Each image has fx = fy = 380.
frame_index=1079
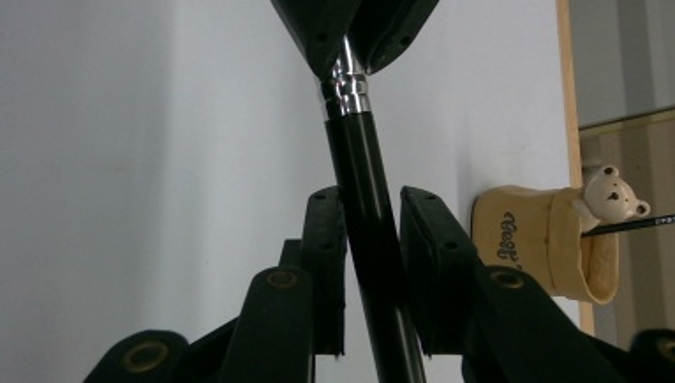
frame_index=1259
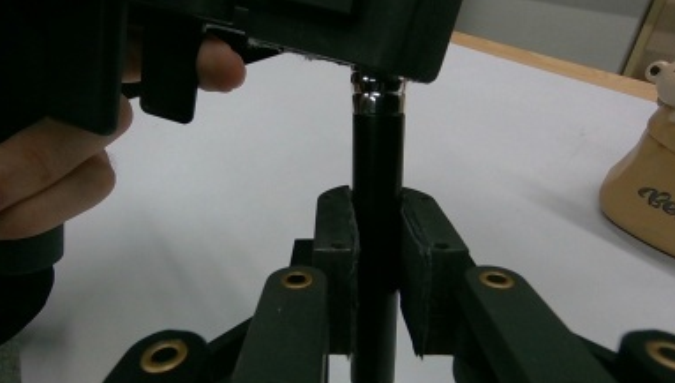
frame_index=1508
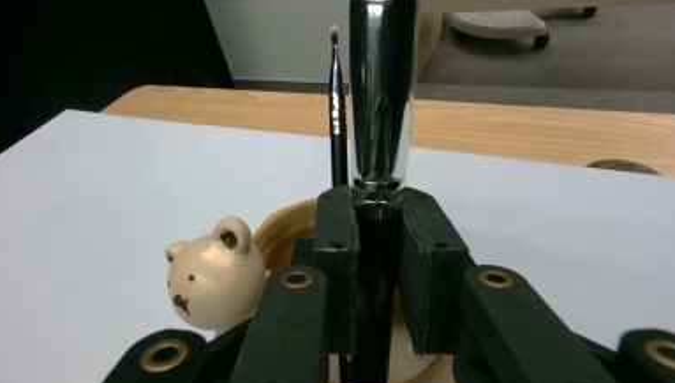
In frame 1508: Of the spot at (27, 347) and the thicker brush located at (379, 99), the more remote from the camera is the spot at (27, 347).
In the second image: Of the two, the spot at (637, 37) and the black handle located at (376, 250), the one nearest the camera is the black handle located at (376, 250).
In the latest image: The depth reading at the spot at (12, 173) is 367mm.
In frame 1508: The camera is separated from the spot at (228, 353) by 65mm.
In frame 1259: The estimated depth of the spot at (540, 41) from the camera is 1375mm.
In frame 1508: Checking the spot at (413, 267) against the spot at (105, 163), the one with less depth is the spot at (413, 267).
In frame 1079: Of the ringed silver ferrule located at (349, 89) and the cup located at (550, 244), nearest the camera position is the ringed silver ferrule.
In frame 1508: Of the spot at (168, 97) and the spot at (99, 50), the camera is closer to the spot at (168, 97).
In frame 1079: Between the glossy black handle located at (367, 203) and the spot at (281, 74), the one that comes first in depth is the glossy black handle located at (367, 203).
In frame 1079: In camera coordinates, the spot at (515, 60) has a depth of 371mm.
